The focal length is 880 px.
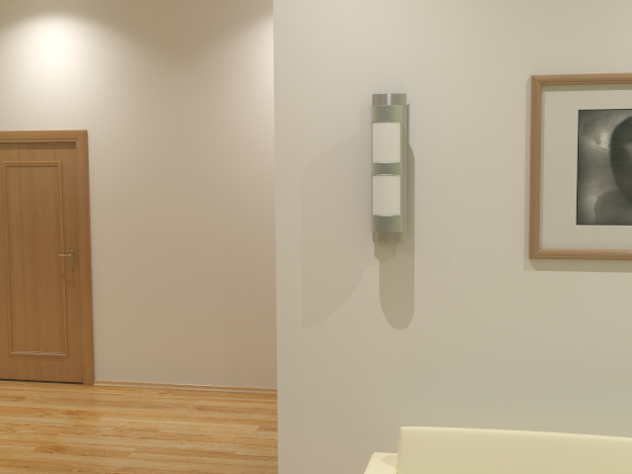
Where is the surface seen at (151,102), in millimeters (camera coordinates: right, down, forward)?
(-1311, -1075, 7017)

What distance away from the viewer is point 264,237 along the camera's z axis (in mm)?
6922

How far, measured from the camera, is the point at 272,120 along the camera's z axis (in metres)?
6.82

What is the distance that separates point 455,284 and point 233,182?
374cm

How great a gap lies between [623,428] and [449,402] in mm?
668

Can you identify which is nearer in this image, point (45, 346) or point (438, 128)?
point (438, 128)

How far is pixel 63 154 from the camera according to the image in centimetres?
722

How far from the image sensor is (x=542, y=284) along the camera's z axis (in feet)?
11.1

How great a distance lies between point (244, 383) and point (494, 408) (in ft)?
12.6

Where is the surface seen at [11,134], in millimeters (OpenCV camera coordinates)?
(-2517, -850, 7272)

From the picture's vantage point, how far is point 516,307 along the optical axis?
3409 millimetres

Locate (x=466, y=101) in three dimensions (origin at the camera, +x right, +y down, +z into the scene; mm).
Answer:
(580, -523, 3380)

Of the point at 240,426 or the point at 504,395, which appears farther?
the point at 240,426

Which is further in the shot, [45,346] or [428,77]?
[45,346]

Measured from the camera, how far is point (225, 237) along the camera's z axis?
6.99 metres

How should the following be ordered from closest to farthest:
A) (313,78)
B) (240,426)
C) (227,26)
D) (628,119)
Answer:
1. (628,119)
2. (313,78)
3. (240,426)
4. (227,26)

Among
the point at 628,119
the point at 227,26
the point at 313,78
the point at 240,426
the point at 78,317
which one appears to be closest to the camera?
the point at 628,119

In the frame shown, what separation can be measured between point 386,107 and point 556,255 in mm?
860

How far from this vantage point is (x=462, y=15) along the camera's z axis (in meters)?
3.36

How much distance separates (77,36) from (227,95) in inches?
53.2

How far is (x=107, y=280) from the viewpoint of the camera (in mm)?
7229

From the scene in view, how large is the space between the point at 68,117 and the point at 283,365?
4.29 metres

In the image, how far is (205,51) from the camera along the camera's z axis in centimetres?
689
